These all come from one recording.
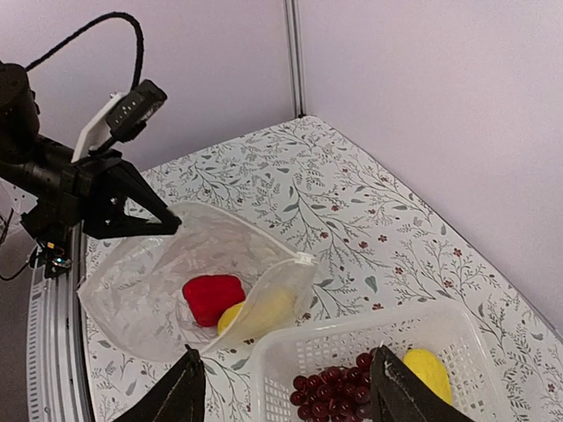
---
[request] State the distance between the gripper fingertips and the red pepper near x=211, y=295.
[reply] 13.0 in, roughly.
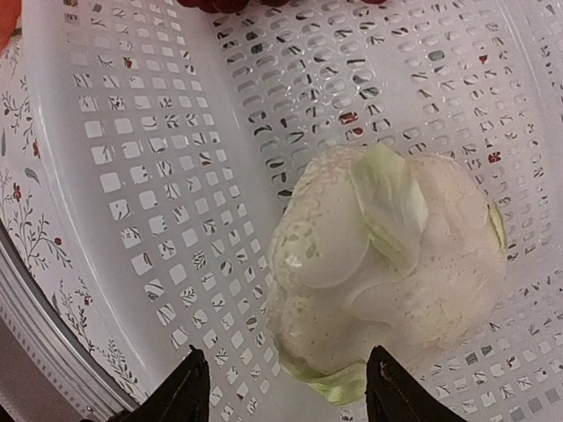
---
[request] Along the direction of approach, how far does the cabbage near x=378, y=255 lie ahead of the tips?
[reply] 0.7 in forward.
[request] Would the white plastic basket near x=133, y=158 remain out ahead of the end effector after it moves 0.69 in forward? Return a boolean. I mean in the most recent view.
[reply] True
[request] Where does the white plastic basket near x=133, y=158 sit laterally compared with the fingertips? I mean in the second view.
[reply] Something like 2.3 in to the left.
